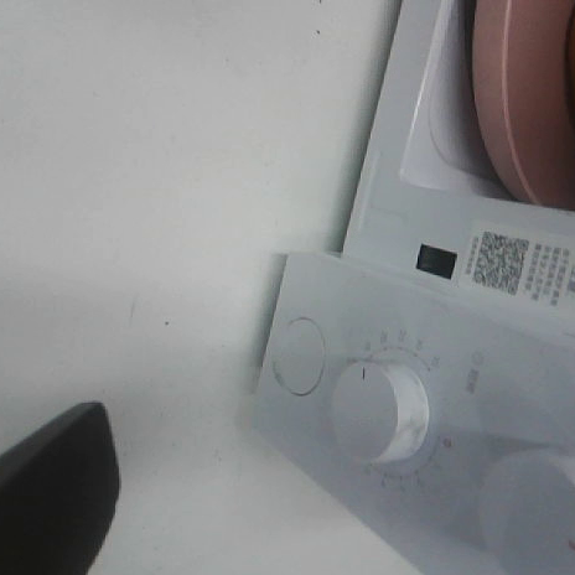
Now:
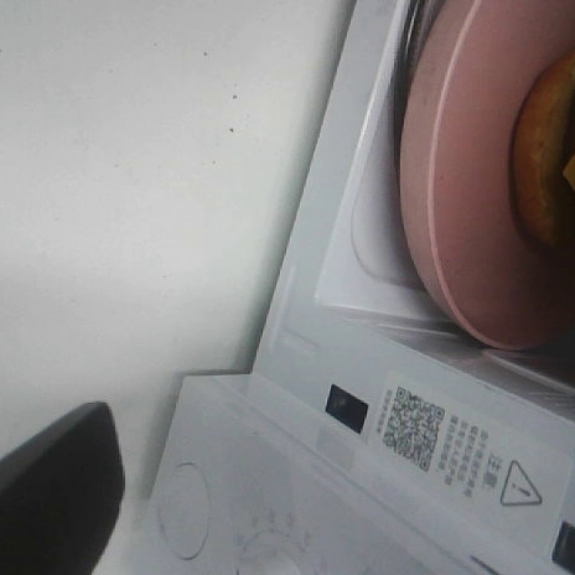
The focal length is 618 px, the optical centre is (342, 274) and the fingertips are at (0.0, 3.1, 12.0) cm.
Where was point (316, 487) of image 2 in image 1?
[425, 301]
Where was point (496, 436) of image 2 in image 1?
out of view
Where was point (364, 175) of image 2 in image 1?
[439, 67]
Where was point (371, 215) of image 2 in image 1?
[445, 103]
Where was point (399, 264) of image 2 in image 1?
[469, 155]
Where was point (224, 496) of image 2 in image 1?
[338, 334]
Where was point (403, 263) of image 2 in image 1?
[472, 155]
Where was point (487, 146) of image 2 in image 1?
[546, 41]
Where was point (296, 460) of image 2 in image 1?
[406, 285]
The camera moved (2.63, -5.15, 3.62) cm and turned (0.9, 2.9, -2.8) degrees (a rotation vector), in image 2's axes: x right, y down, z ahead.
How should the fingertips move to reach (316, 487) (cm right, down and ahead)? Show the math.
In image 1: (425, 301)
Lens distortion: small
Corrected for the turn = (425, 301) rotated by (-0.9, -2.9, 2.8) degrees = (392, 314)
Disparity in y = 314 - 487 = -173 px
Pixels from centre = 314 - 274 = 40 px
Depth = (focal length · move down - pixels from centre · move ahead) / disparity = (618 · (-5.15) - 40 · 3.62) / (-173) = (-3182.7 - 144.8) / (-173) = -3327.5 / (-173) = 19.2 cm
Right of the camera = (x - centre x) · depth / focal length = (316 - 342) · 19.2 / 618 = -0.8 cm
Down from the camera = (y - centre y) · depth / focal length = (487 - 274) · 19.2 / 618 = 6.6 cm
From the fingertips = (right, down, depth) - fingertips = (-0.8, 6.6, 19.2) - (0.0, 3.1, 12.0) = (-0.8, 3.5, 7.2) cm
Between the fingers? no
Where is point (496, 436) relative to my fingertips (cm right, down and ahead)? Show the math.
In image 1: out of view, so can't triangulate
Depth by eye ≈ 19.5 cm
Right of the camera = (x - centre x) · depth / focal length = (496 - 342) · 19.5 / 618 = 4.9 cm
Down from the camera = (y - centre y) · depth / focal length = (436 - 274) · 19.5 / 618 = 5.1 cm
From the fingertips = (right, down, depth) - fingertips = (4.9, 5.1, 19.5) - (0.0, 3.1, 12.0) = (4.9, 2.0, 7.5) cm
Between the fingers? no
